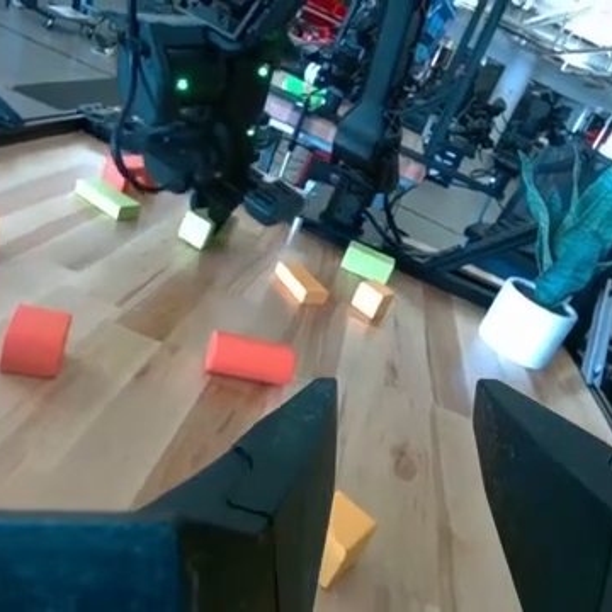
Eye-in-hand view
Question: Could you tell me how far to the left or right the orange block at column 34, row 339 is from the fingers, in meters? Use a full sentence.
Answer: To line the gripper up with the orange block at column 34, row 339, it needs to move 0.20 meters left.

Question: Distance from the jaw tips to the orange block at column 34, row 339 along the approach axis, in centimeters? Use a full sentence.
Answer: The approach-axis offset between the TCP and the orange block at column 34, row 339 is 19 centimeters.

